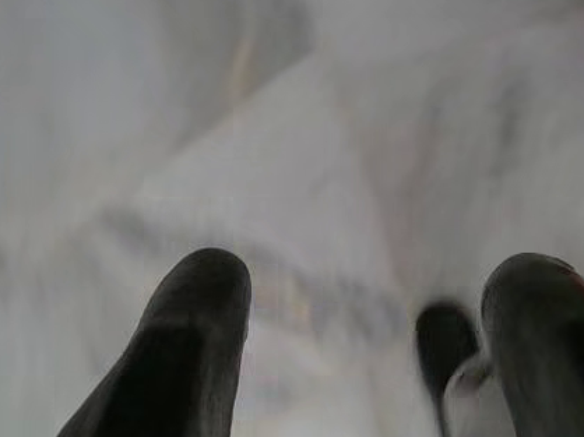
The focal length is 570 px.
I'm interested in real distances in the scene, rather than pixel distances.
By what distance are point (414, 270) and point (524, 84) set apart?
236 mm

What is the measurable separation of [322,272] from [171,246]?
0.592 feet

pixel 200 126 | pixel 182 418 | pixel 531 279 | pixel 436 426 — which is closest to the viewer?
pixel 182 418

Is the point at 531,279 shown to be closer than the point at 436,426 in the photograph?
Yes

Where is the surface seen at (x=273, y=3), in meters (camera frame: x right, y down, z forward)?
(-0.021, -0.245, 0.677)

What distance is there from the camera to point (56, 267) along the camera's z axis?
713 mm

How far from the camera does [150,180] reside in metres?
0.692

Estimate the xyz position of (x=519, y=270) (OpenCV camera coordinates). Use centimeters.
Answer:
(3.8, 0.9, 9.4)

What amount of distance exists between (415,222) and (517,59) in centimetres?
21.0

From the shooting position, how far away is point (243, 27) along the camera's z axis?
682 mm

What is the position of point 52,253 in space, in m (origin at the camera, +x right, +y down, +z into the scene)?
(-0.292, 0.044, 0.716)

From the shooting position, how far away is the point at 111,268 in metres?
0.695

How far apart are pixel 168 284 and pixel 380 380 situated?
0.576 metres

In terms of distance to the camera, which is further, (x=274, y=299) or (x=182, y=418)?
(x=274, y=299)

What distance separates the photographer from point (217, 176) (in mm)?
676

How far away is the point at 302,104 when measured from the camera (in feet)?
2.179

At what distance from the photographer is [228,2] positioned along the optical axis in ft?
2.256

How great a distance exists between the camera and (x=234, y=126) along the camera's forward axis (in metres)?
0.676

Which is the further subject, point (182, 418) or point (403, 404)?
point (403, 404)

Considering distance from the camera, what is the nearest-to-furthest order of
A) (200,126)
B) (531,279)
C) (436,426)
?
(531,279) < (436,426) < (200,126)

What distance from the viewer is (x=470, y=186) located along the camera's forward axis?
2.057 feet

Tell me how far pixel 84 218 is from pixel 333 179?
30.4cm
